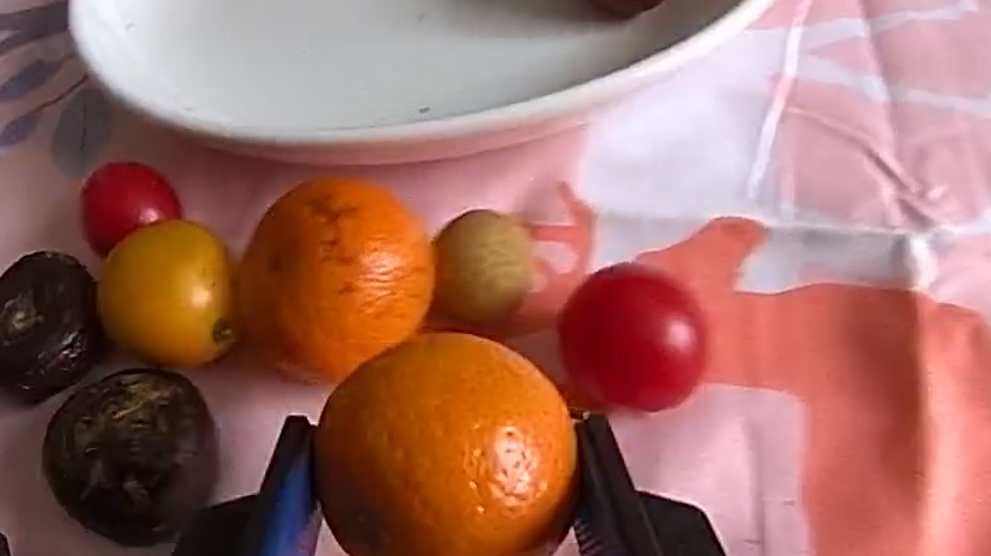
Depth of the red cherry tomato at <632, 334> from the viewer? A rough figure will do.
6 inches

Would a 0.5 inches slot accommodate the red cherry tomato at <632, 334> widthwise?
no

